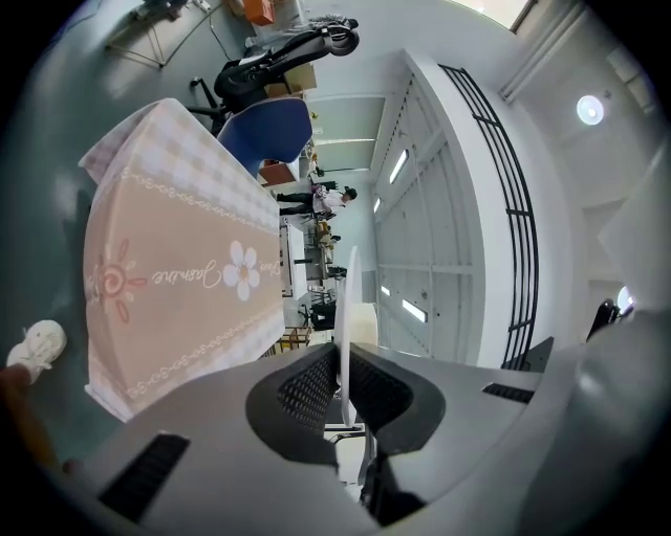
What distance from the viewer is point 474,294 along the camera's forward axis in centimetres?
140.4

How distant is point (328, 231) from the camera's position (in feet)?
15.022

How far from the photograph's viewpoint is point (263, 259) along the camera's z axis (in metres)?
0.568

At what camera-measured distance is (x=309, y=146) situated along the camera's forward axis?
3532 millimetres

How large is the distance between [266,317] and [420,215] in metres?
3.375

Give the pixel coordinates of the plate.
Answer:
[344, 305]

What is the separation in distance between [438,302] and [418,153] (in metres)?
2.890

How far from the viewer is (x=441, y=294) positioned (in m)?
2.424

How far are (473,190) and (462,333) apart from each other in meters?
1.935

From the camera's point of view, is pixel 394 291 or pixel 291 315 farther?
pixel 394 291

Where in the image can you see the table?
[167,272]

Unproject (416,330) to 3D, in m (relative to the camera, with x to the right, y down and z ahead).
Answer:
(1.920, 1.521, 3.430)

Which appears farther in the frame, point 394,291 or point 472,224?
point 394,291

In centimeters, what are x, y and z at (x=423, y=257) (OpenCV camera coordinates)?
(179.9, -21.7, 306.9)

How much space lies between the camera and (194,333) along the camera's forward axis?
237 mm

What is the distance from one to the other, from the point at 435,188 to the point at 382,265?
274.9cm

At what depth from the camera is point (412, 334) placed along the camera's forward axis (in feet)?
12.025

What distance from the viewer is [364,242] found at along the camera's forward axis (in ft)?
15.724

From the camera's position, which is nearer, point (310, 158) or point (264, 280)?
point (264, 280)
